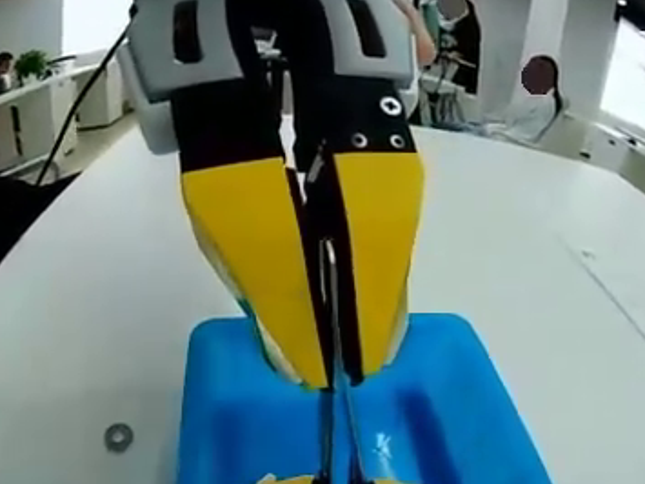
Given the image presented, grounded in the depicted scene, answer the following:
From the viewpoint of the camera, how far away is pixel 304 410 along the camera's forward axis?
0.567ft

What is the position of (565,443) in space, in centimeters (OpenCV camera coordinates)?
(13.7, 10.7, 16.2)

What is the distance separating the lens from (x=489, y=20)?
352.1 centimetres

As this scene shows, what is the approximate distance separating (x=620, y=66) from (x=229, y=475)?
5231 mm

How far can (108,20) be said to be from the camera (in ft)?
11.051

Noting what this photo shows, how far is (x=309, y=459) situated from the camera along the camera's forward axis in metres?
0.151

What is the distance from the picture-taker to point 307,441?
159 millimetres

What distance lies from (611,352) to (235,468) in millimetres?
278

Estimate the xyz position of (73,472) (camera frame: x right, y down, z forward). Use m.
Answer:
(-0.120, 0.099, 0.128)

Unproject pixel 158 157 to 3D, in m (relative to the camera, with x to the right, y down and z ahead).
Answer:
(-0.223, -0.122, 0.488)

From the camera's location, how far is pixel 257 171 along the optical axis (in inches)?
2.93

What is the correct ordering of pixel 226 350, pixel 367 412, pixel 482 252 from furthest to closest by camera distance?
1. pixel 482 252
2. pixel 367 412
3. pixel 226 350

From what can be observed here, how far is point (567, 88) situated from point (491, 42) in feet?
3.203

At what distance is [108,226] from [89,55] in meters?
4.588

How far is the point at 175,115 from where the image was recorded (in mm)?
77

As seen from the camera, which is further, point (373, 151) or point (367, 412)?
point (367, 412)

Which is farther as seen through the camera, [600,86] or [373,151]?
[600,86]

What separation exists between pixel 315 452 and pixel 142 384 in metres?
0.099

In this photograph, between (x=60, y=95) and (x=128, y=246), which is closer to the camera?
(x=128, y=246)

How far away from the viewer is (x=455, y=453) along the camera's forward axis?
0.482 ft

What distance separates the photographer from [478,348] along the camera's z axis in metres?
0.150

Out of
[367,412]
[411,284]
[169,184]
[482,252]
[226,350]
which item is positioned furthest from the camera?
[169,184]

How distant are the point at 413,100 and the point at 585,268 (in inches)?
13.93
